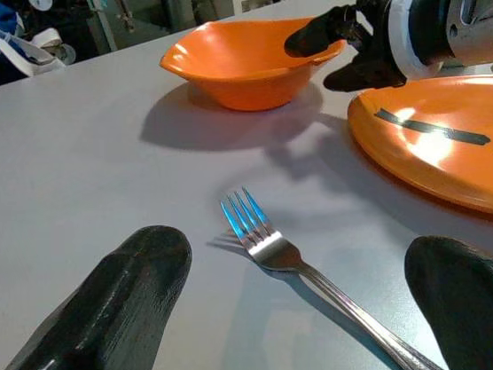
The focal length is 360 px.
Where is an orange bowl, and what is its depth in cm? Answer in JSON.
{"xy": [237, 61], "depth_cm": 44.2}
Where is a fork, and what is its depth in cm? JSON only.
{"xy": [268, 247], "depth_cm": 23.1}
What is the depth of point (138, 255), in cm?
7.7
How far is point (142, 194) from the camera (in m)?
0.289
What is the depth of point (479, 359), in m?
0.072
